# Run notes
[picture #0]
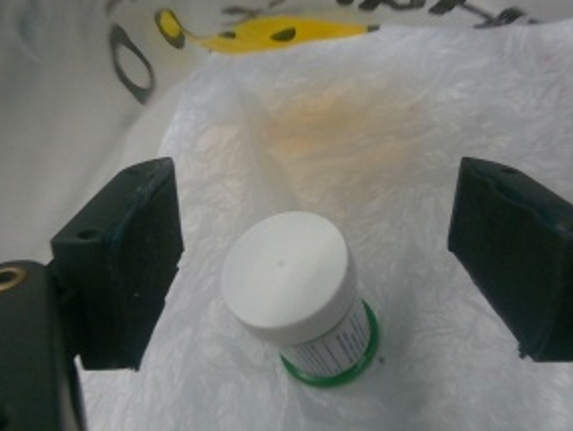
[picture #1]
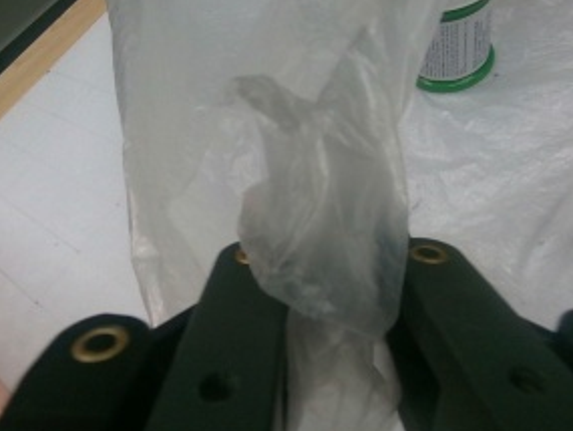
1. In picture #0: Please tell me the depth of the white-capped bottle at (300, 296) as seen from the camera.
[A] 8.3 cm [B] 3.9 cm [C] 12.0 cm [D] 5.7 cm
C
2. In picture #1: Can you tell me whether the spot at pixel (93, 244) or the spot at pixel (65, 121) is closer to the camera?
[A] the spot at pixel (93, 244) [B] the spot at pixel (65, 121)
A
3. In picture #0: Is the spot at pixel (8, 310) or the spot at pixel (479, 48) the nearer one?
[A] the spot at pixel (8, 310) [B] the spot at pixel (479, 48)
A
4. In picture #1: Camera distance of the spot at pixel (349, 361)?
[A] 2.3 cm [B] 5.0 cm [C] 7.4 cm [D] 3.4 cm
C
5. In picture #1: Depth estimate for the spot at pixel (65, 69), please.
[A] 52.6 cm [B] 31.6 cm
B
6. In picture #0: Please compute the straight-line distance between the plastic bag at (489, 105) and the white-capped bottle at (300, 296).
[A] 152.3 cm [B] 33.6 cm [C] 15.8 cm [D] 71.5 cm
C
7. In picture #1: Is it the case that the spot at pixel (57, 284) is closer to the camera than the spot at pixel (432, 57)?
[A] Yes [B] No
B
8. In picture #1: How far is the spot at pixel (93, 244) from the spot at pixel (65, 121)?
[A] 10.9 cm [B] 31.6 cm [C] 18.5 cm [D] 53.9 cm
A
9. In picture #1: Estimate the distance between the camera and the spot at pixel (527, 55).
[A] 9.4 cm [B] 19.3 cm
B
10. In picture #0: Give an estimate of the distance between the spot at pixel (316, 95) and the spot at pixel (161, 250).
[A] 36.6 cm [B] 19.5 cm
B
